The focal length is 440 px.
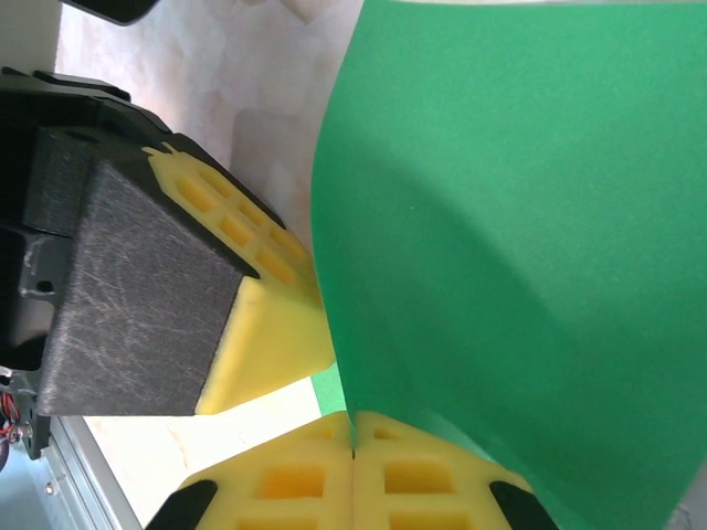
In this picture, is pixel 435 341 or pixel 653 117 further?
pixel 435 341

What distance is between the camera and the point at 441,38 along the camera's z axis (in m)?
0.094

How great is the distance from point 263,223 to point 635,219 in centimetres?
8.5

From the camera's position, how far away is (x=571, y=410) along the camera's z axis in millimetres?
87

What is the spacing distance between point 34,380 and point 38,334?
0.035ft

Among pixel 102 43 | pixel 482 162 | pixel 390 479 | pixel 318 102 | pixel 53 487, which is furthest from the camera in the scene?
pixel 53 487

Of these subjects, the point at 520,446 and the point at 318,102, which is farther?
the point at 318,102

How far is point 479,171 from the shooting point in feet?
0.307

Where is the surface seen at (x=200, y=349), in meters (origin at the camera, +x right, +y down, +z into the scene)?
(-0.031, 0.016, 0.087)

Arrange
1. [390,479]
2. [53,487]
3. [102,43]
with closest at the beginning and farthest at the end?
[390,479], [102,43], [53,487]

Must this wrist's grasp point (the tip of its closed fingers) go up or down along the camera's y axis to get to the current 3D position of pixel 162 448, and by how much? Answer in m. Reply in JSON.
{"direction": "down", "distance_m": 0.052}

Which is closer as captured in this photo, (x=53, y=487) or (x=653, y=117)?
(x=653, y=117)

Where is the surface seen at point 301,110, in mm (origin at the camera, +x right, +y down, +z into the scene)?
(-15, -45, 123)

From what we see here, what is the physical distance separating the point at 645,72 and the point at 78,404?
12.4cm

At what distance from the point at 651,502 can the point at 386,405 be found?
6.0cm

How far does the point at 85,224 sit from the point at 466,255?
0.252 feet

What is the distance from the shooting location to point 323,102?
0.118 m

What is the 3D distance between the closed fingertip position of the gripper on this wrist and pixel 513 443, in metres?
0.035

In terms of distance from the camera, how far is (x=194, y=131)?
0.158m

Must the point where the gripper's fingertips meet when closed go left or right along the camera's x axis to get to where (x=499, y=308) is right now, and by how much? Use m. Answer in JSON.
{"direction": "right", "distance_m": 0.031}

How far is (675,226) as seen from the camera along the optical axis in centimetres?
7.3

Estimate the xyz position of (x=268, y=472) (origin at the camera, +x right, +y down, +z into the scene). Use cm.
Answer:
(-1.4, 3.2, 6.9)

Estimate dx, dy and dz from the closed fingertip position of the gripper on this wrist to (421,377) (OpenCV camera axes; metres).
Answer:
(0.016, -0.008, 0.015)

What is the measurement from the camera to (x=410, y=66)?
100 millimetres

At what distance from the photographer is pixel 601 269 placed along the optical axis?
0.266 ft

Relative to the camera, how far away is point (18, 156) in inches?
3.11

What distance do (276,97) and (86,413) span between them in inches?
3.77
